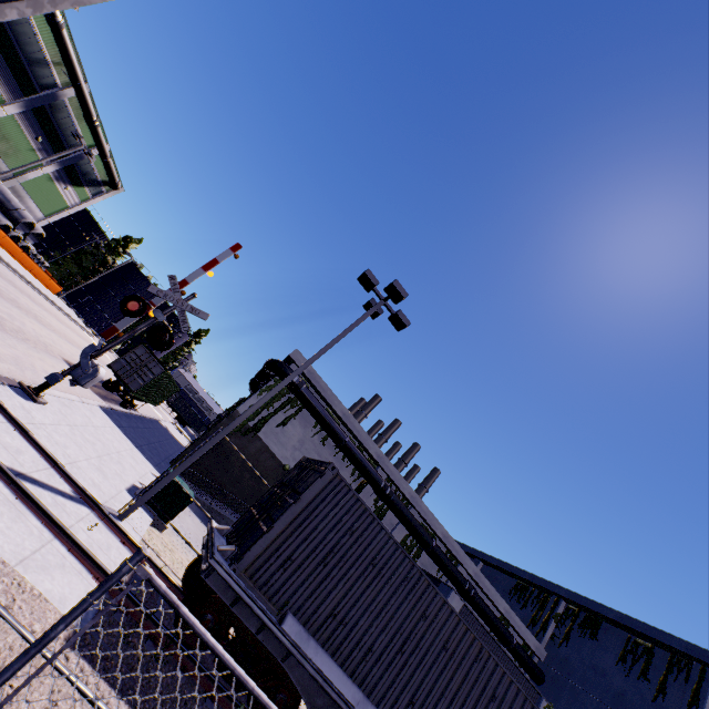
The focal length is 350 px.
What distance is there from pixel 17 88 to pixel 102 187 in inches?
642

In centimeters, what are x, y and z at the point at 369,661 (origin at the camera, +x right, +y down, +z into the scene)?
(30, 614, 708)

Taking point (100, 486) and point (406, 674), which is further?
point (100, 486)

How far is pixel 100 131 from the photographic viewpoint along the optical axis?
3747 cm

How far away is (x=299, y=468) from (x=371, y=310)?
5.80m

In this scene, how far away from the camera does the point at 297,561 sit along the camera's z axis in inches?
274

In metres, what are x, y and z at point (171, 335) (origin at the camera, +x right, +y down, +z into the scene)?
(-5.75, -0.61, 11.12)

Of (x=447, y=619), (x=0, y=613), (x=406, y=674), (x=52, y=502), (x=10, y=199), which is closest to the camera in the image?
(x=0, y=613)

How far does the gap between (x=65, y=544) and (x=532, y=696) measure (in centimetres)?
2439

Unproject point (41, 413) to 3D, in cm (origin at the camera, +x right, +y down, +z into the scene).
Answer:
(-823, 156, 932)

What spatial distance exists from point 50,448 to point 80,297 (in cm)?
6765

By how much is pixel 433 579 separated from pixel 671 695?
692 inches

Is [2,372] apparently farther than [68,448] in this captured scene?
Yes

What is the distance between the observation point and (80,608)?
5.32 ft

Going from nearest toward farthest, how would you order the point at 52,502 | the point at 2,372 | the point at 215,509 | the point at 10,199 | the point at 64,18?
the point at 52,502
the point at 2,372
the point at 215,509
the point at 64,18
the point at 10,199

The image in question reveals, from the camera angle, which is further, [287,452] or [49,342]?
[287,452]

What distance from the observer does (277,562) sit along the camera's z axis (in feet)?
22.4

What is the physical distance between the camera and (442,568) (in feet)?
84.2

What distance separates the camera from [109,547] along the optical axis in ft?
22.9

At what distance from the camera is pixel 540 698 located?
1884cm

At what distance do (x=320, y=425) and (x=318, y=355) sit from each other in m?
14.3

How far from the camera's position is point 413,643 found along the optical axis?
748 cm

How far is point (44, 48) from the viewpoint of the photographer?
97.2ft
